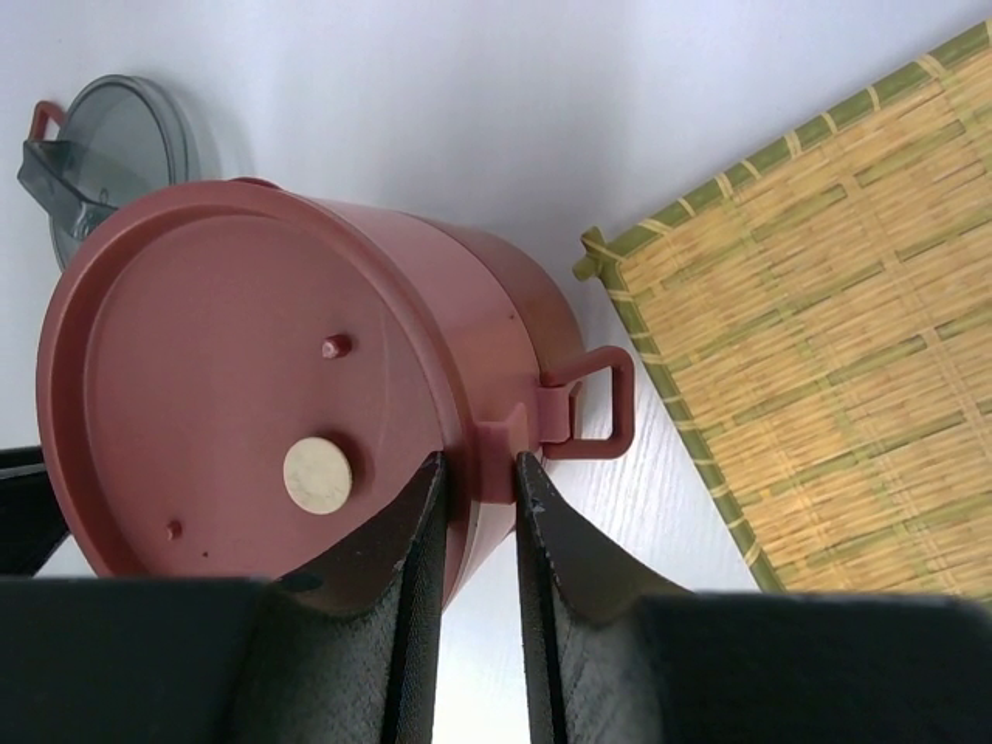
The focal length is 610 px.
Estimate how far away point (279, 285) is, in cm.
15.9
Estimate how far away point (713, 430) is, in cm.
27.4
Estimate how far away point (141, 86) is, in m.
0.343
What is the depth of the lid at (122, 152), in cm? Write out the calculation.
Real span: about 9.3 cm
Endpoints: (32, 196), (183, 123)
Span in pixels = sqrt((183 - 32)^2 + (196 - 123)^2) = 168 px
Distance = focal length * real span / span in pixels = 610 * 9.3 / 168 = 33.8 cm
